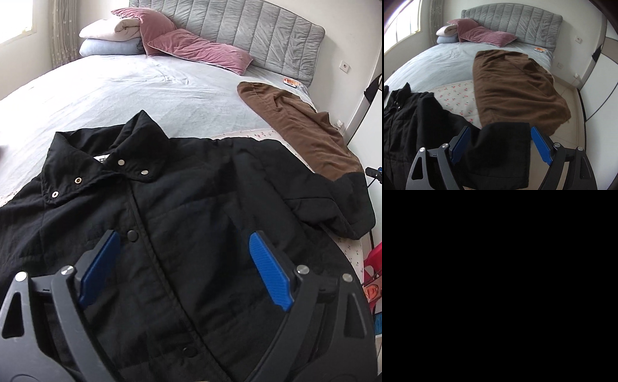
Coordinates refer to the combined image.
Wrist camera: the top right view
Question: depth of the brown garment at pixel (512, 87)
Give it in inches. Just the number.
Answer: 12.2

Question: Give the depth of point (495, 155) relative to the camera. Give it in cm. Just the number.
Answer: 16.0

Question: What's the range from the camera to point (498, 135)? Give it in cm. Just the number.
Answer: 17.7

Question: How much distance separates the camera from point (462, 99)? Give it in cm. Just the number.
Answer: 30.9

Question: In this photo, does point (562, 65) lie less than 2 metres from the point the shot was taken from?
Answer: Yes.

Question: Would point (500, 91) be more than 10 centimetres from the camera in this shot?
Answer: Yes.

